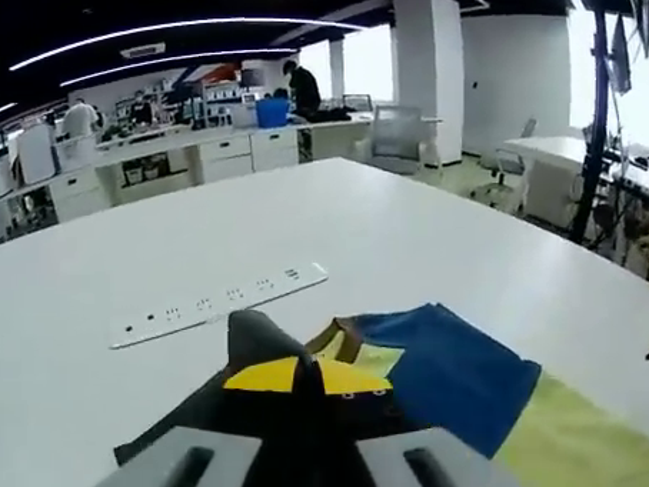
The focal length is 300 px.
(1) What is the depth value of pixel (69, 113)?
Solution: 260 cm
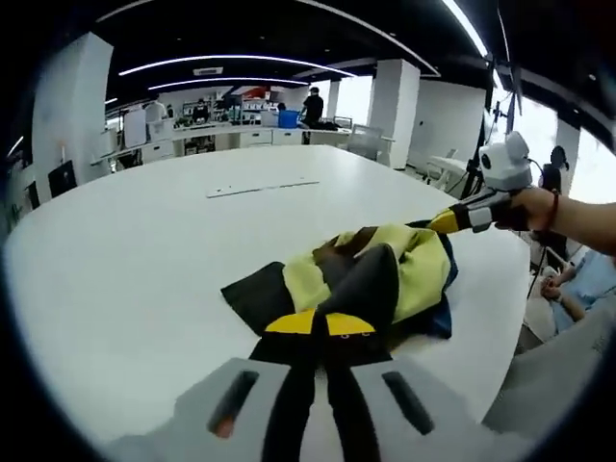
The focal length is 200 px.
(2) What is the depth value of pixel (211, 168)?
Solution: 61 cm
